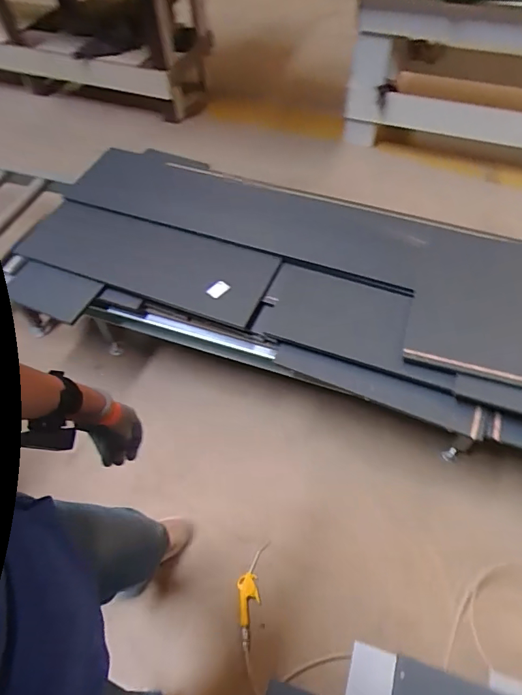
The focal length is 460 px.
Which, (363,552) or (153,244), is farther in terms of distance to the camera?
(153,244)

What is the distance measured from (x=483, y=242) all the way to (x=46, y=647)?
5.032 feet

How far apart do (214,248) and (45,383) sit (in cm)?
104.9

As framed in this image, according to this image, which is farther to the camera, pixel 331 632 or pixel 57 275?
pixel 57 275

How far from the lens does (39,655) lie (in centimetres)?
41.2

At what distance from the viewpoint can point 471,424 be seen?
1200 mm

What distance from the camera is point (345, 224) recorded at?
1.543 metres

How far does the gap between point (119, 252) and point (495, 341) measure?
1400 mm

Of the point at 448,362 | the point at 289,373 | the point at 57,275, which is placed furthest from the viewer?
the point at 57,275

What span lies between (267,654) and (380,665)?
0.349m

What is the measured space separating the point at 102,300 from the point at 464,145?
2033 millimetres

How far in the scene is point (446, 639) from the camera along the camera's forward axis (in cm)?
121.4

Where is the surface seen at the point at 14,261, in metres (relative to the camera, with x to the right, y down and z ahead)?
(-0.848, -0.295, 1.571)

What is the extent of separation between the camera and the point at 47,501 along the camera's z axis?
1.855ft

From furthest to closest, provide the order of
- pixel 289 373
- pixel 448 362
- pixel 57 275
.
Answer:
1. pixel 57 275
2. pixel 289 373
3. pixel 448 362

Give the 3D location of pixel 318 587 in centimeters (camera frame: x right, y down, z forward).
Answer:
(16.3, 68.5, 130.4)

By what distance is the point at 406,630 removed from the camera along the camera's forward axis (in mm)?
1237

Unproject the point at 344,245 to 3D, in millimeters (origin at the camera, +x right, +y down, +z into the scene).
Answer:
(275, -338, 1510)

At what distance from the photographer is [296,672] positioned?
117.2 cm

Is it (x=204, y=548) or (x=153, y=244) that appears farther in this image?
(x=153, y=244)

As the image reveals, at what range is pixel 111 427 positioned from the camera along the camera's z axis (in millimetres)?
665

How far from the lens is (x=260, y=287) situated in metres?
1.455

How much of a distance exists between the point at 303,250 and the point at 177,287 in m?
0.433
